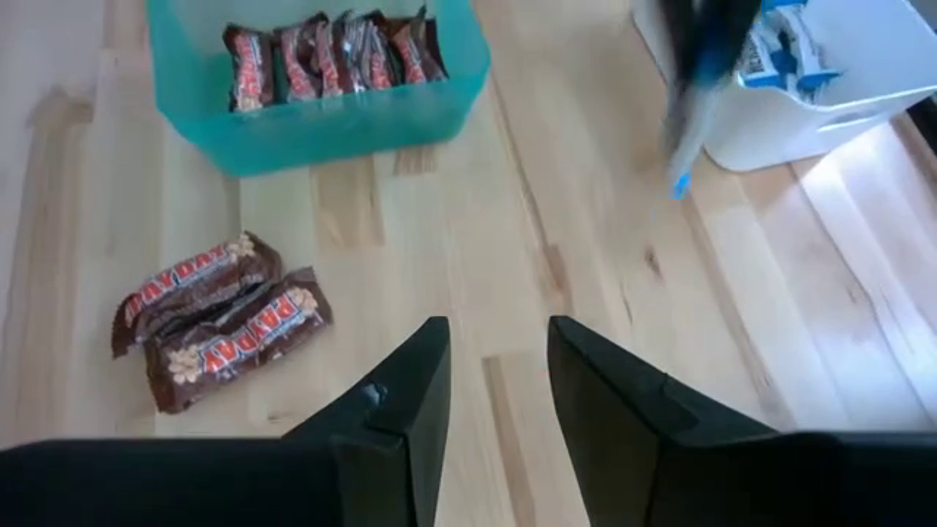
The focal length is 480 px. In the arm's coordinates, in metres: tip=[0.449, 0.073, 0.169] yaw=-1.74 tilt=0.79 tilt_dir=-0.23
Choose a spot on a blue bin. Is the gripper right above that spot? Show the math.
Blue bin: pixel (319, 131)
Where the gripper would land: (466, 422)
Error right in the picture ≈ -0.090 m
Error up in the picture ≈ 0.158 m
Picture right, in the arm's axes = (cos(yaw), sin(yaw)) = (cos(-1.74), sin(-1.74)) = (-0.168, -0.986)
Picture up, in the arm's axes = (-sin(yaw), cos(yaw)) = (0.986, -0.168)
Move = error right × picture right + error up × picture up = -0.090 × (-0.168, -0.986) + 0.158 × (0.986, -0.168) = (0.171, 0.062) m
Goal = tip + move = (0.449, 0.073) + (0.171, 0.062) = (0.620, 0.135) m
Distance to move = √(0.171² + 0.062²) = 0.182 m
Lined up (within 0.02 m)? 0.182 ≥ 0.02, so no
